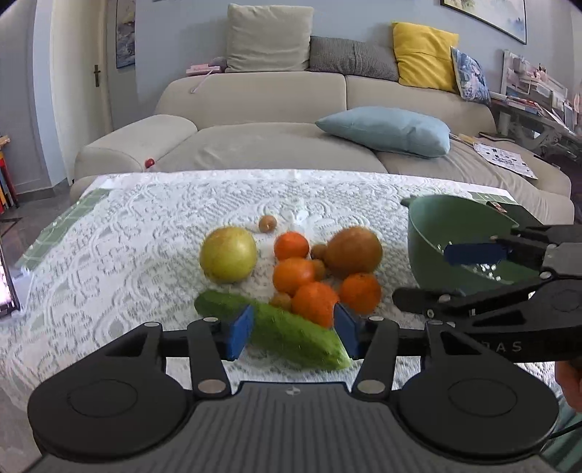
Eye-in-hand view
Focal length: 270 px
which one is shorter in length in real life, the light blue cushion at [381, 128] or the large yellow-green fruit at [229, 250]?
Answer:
the large yellow-green fruit
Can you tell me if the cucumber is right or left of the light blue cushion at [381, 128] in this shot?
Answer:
left
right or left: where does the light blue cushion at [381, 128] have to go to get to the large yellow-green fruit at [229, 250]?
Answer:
left
